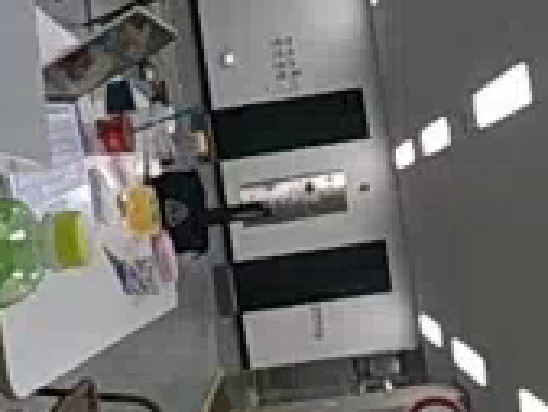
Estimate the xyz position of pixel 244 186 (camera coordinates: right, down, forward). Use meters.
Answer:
(-0.313, -0.205, 7.434)

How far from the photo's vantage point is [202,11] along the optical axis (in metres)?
7.428

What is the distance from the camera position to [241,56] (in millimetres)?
7450

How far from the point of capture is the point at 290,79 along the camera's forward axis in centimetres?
752.6

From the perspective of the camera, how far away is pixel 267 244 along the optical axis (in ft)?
24.620

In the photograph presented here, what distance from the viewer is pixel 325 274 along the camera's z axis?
24.684 feet

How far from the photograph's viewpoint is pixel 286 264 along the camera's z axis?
7501 millimetres

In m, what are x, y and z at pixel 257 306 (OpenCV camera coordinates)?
(-0.175, 1.055, 7.389)

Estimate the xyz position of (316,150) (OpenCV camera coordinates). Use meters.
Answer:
(0.443, -0.588, 7.533)

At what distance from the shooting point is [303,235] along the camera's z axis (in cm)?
754.5

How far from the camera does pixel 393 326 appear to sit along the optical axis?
24.886 feet

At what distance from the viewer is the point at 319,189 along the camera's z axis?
748.8 centimetres

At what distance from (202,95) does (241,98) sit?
0.408m
